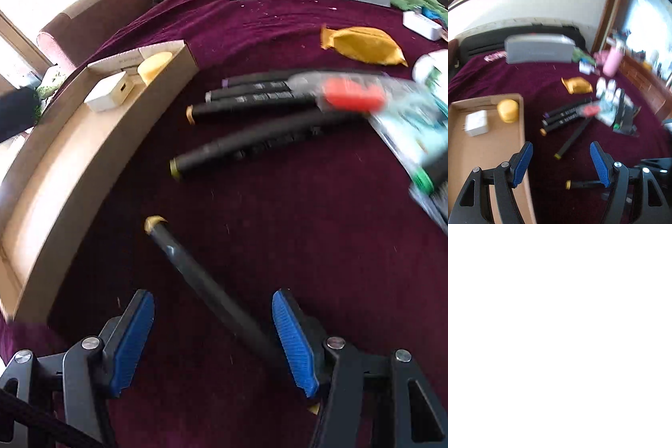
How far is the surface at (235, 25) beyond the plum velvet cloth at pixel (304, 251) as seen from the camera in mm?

126

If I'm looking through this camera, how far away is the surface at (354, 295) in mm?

107

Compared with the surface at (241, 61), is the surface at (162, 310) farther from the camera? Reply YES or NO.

NO

